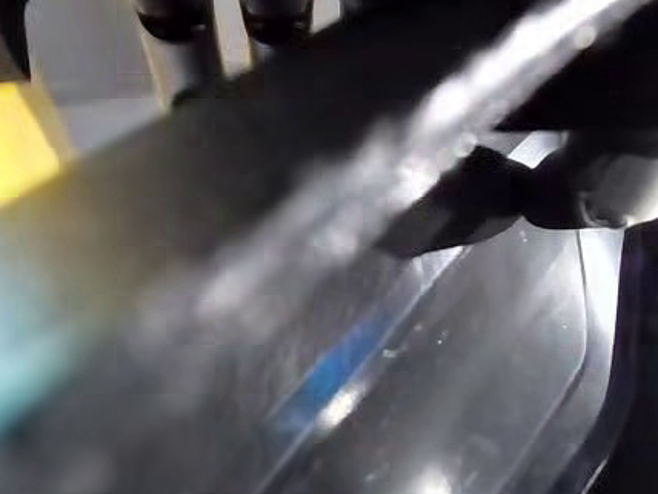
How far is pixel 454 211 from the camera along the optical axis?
3.37 inches

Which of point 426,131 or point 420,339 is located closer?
point 426,131

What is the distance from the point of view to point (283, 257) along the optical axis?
0.057 meters

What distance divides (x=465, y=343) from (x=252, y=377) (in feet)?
0.227

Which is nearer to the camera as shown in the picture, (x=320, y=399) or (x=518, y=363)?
(x=320, y=399)

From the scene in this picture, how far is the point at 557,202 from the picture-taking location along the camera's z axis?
0.251 ft

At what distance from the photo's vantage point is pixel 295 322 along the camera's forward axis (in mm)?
68

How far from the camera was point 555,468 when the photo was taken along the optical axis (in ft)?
0.489

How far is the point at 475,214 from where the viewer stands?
8.8 cm

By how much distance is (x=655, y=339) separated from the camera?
0.159 metres

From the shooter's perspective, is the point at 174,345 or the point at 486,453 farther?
the point at 486,453

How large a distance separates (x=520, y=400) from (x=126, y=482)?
0.355 ft

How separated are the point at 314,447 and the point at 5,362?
60 millimetres

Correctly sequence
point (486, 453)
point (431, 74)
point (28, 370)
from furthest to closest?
point (486, 453) > point (28, 370) > point (431, 74)

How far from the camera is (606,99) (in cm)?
5.2

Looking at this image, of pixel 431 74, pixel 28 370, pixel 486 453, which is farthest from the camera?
pixel 486 453

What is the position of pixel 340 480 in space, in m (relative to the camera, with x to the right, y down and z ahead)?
(0.003, 0.049, 0.096)

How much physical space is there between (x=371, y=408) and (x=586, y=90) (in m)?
0.072

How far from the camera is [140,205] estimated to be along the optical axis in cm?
5.1

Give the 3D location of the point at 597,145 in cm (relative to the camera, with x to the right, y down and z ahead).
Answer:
(3.4, -1.3, 6.4)

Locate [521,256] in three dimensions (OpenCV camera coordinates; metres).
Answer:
(0.051, 0.003, 0.127)

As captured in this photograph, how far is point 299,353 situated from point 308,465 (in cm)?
3.0

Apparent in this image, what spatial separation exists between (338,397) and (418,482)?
41 mm
